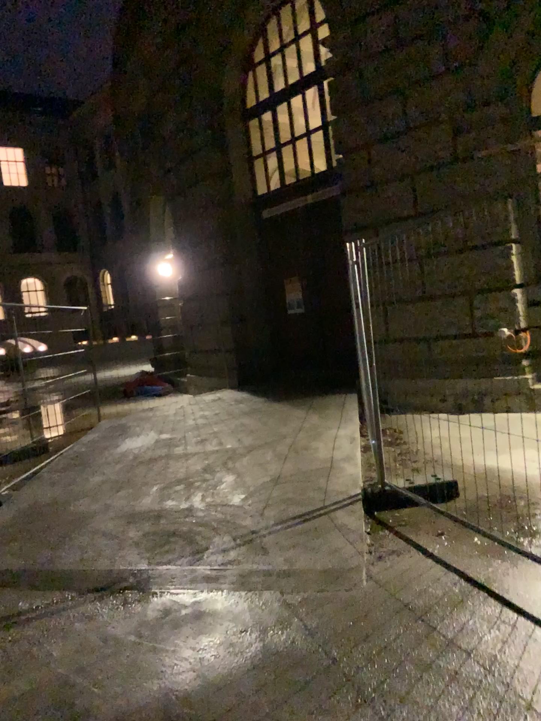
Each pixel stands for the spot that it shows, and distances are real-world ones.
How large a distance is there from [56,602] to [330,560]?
154cm

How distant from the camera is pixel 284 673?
244 centimetres

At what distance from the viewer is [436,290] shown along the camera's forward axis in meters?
3.53

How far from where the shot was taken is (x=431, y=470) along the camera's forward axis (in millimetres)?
3812

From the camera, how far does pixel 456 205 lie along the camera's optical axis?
10.6 feet

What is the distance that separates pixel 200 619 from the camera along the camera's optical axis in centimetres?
297

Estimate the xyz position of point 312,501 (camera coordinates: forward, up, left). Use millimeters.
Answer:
(4438, -1099, -321)

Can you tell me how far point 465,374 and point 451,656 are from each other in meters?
1.49

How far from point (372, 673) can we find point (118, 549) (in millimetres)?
2103

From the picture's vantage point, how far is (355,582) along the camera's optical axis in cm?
321

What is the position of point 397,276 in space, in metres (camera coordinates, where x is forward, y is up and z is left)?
(3.99, 0.51, -0.85)

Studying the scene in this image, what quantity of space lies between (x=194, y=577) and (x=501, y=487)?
1777mm

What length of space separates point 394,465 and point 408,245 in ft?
5.34

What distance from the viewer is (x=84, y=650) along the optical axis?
9.12 ft

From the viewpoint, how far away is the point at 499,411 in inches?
123

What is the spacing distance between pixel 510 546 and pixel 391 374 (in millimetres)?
1428

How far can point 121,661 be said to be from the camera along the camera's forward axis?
2.65 metres

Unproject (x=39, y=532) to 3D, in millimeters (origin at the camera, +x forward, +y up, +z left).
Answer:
(4430, -1325, 1694)
